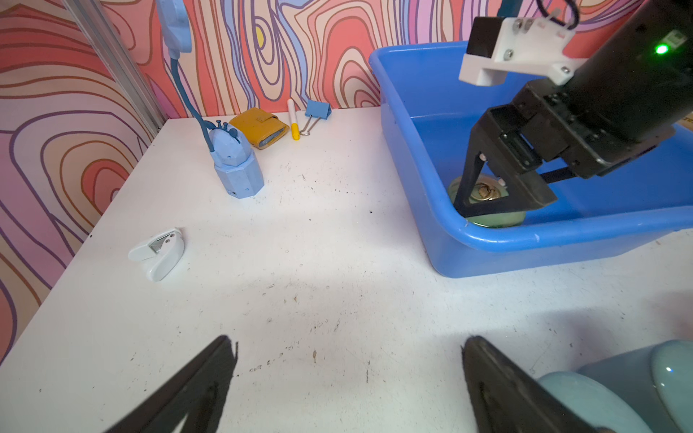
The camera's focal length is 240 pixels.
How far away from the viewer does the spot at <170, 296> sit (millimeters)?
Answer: 293
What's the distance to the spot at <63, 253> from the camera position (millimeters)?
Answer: 359
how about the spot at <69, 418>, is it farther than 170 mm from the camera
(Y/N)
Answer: Y
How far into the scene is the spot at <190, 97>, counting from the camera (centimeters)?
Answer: 53.7
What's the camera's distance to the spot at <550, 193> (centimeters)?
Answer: 15.4
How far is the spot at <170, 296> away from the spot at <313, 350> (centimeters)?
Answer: 18.7
